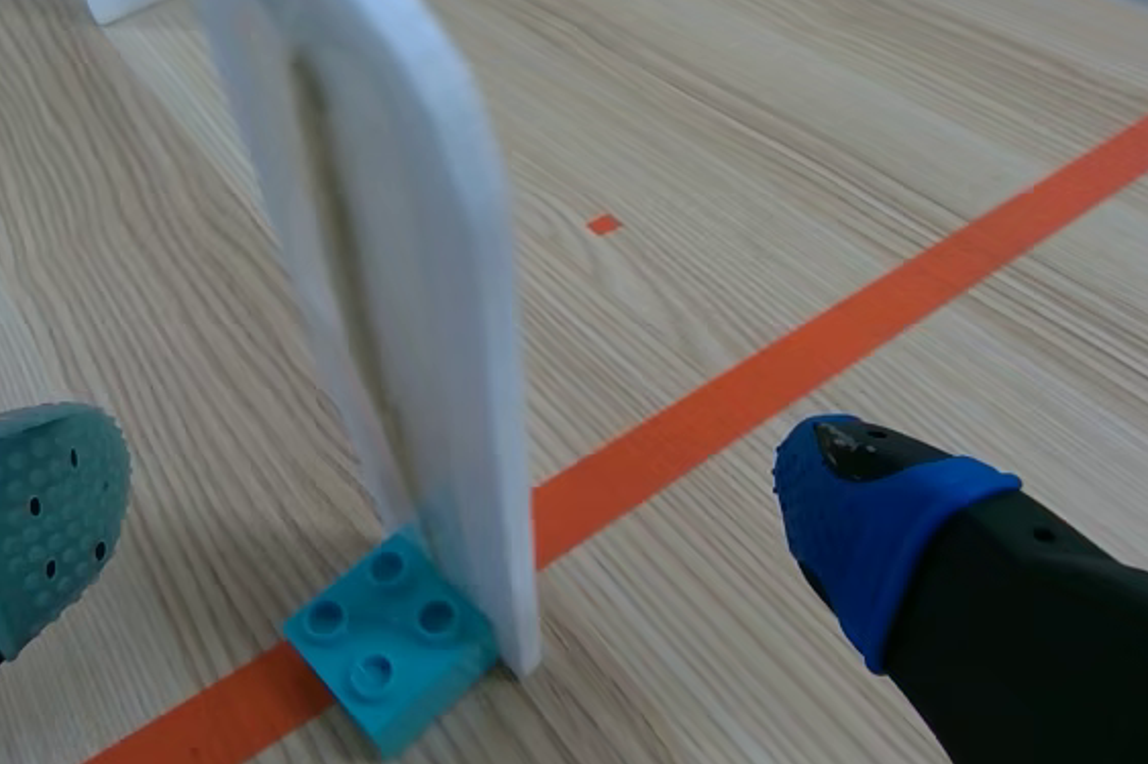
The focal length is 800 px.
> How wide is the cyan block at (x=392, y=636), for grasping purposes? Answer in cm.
Close to 3.2 cm.
